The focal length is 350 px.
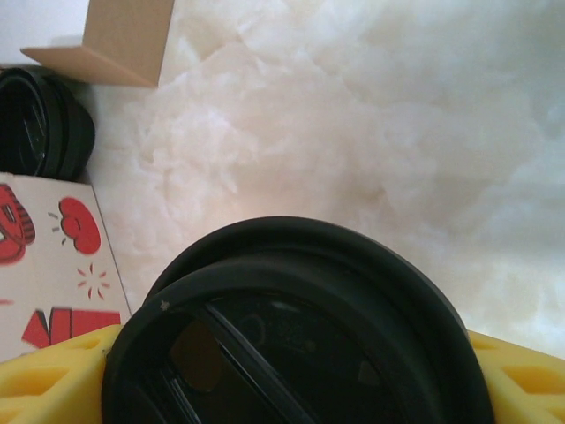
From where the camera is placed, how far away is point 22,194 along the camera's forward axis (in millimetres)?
206

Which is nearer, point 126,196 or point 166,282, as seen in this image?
point 166,282

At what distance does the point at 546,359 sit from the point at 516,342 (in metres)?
0.097

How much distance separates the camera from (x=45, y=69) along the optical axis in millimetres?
241

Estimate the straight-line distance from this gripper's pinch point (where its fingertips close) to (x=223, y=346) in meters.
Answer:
0.030

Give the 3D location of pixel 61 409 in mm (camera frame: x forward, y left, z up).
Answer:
(63, 40, -35)

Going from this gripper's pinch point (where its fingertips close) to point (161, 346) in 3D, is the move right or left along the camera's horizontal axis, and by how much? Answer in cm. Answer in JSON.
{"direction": "left", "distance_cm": 2.6}

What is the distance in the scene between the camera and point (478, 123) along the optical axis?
0.162m

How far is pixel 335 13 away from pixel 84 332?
9.18 inches

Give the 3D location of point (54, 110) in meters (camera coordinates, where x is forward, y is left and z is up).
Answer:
(0.228, 0.151, 0.070)

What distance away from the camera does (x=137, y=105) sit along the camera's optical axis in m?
0.245

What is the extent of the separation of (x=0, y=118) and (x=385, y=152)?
276 mm

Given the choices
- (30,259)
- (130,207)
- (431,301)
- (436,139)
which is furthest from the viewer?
(130,207)

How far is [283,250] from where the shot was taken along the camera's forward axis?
0.071m

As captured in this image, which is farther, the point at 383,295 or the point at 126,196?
the point at 126,196

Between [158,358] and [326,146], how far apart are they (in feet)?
0.472

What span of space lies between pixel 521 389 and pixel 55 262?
22.9cm

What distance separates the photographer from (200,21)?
0.227m

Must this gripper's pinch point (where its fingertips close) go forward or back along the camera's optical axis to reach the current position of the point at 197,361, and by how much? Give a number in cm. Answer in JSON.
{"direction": "back", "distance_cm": 2.1}

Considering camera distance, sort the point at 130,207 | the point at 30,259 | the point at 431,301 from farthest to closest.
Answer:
the point at 130,207 > the point at 30,259 > the point at 431,301

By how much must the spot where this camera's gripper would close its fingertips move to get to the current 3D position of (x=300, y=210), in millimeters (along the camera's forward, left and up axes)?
(100, -9, 38)

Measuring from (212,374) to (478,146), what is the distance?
154mm

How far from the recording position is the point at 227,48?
0.715ft

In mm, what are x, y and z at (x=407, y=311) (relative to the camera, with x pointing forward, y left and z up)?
(63, -23, -17)

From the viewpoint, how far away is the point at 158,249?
9.08 inches

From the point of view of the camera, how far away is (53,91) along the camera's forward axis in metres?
0.235
